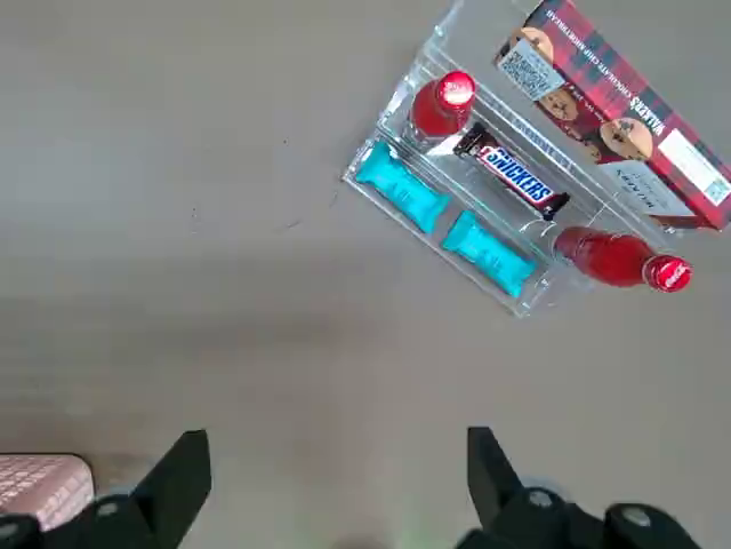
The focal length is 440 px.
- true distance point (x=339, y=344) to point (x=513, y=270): 10.2 inches
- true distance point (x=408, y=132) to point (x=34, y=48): 19.6 inches
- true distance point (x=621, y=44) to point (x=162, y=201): 25.1 inches
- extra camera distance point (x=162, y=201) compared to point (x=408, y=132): 3.4 inches
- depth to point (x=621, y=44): 22.0 inches
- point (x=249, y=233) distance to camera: 24.0 inches
